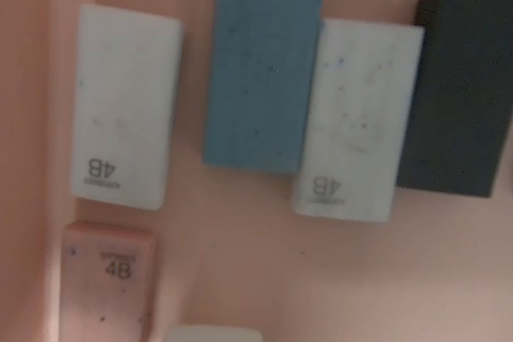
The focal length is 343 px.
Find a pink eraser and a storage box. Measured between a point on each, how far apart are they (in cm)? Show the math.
Pink eraser: at (107, 305), depth: about 10.0 cm
Storage box: at (405, 313), depth: about 10.8 cm
Offset across the image: about 9.2 cm
Depth offset = 10.8 - 10.0 = 0.8 cm
Straight-line distance = sqrt(offset across the image^2 + depth offset^2) = sqrt(9.2^2 + 0.8^2) = 9.2 cm
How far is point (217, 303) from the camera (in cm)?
10.8
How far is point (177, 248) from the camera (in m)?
0.104
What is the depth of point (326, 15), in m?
0.092
